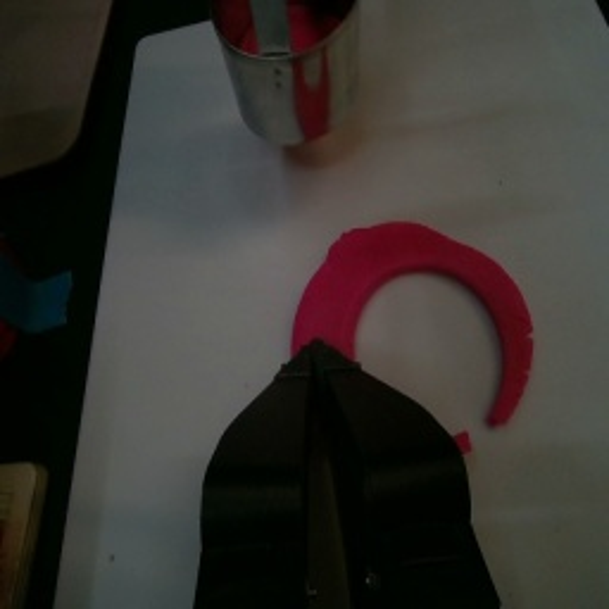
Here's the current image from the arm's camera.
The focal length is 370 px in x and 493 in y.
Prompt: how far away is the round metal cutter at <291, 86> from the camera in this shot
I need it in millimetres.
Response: about 138 mm

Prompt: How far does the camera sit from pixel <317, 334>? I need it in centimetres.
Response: about 15.0 cm

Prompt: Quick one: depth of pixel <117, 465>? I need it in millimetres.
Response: about 151 mm

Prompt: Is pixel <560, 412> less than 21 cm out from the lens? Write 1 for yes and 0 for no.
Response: 1

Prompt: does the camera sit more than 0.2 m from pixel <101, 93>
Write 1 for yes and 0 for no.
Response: 1

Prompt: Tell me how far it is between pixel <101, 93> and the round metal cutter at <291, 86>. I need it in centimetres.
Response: about 16.9 cm

